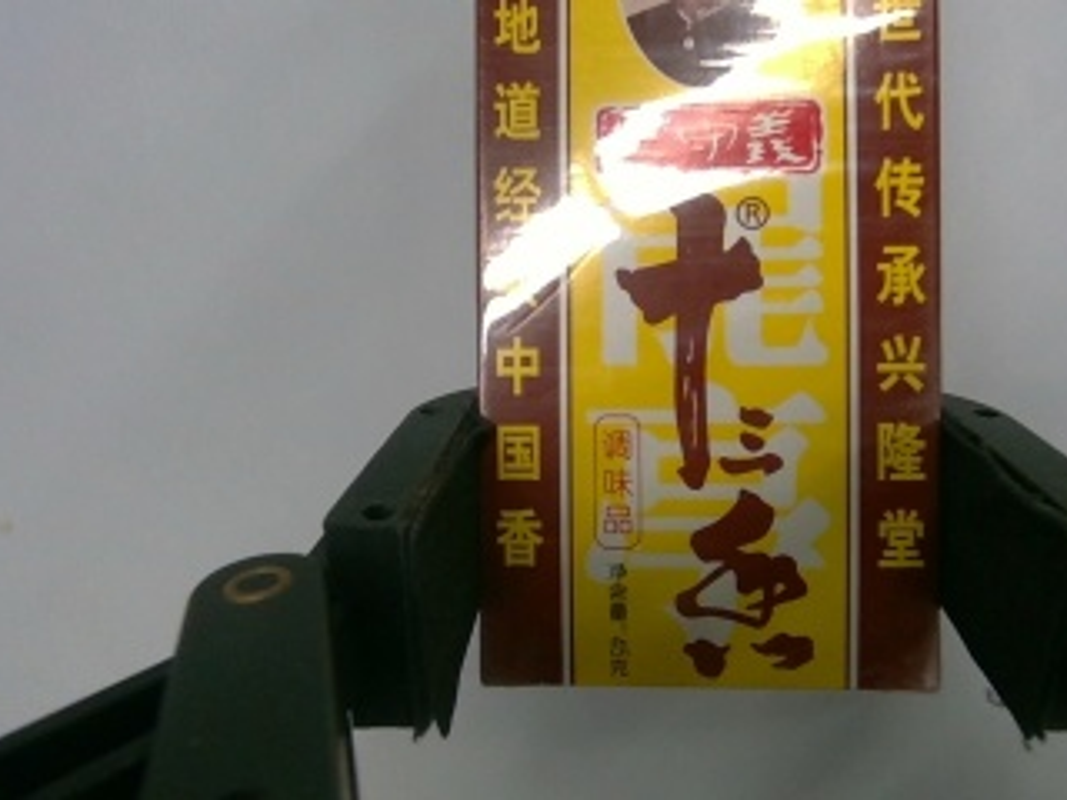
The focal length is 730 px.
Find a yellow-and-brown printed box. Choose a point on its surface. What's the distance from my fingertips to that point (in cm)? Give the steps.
Where the fingertips would meet: at (686, 448), depth ≈ 11.4 cm
Yellow-and-brown printed box: at (708, 128), depth ≈ 8.1 cm
Ahead = object depth - fingertip depth = 8.1 - 11.4 = -3.3 cm
Right of the fingertips ≈ 0.0 cm
Down from the fingertips ≈ -3.8 cm
Distance = √(ahead² + right² + down²) = √((-3.3)² + 0.0² + (-3.8)²) = 5.0 cm
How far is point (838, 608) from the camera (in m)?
0.082
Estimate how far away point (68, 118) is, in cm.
14.4
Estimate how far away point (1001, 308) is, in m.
0.115
